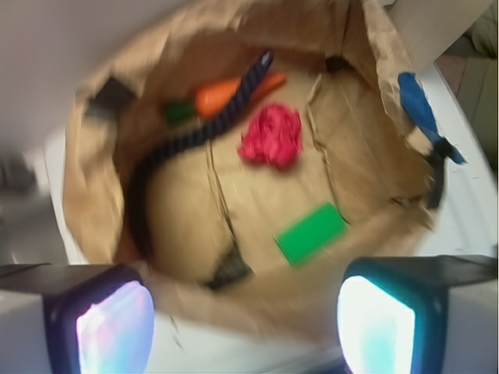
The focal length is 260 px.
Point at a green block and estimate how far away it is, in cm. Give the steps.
Position in the image: (311, 234)
Edge pixels: (283, 253), (338, 213)
Apparent size = √((338 − 283)² + (253 − 213)²) = 68 px
True size ≈ 6.2 cm
Depth = focal length × true size ÷ apparent size = 260 × 6.2 ÷ 68 = 23.7 cm
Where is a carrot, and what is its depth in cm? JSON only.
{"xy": [222, 93], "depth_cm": 24.6}
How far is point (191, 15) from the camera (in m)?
0.17
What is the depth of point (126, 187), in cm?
25.7
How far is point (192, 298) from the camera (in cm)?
12.7
